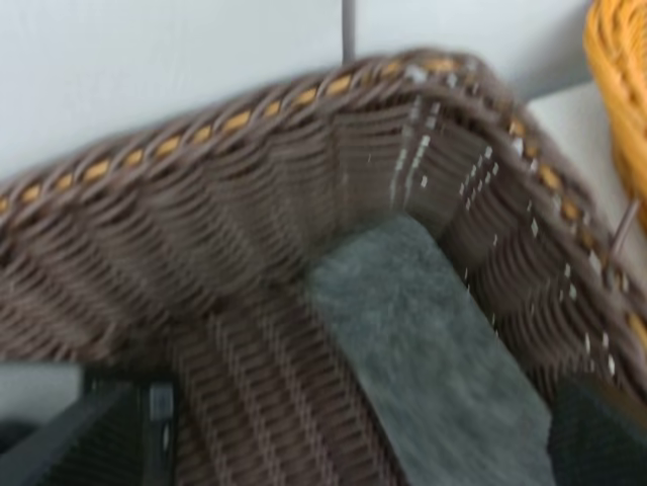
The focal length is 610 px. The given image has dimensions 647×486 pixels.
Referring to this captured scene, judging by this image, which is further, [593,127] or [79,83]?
[593,127]

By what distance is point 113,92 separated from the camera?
0.246 m

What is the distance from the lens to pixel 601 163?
338mm

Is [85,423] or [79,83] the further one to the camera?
[79,83]

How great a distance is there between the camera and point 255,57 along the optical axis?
260mm

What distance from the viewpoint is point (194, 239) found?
27.6 cm

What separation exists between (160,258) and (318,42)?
0.119 meters

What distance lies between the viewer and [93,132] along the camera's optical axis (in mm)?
256

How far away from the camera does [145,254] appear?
27.0 cm

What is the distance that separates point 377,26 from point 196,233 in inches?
4.99

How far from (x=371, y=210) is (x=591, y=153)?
0.131 metres

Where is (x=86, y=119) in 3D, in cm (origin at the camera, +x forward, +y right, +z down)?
(25.0, -9.5, -4.8)

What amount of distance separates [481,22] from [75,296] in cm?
23.8

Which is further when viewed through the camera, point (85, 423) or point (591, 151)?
point (591, 151)

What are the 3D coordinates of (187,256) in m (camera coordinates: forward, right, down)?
(0.282, -0.062, 0.008)

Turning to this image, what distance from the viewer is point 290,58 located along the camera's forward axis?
10.57 inches

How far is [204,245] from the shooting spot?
0.282 metres
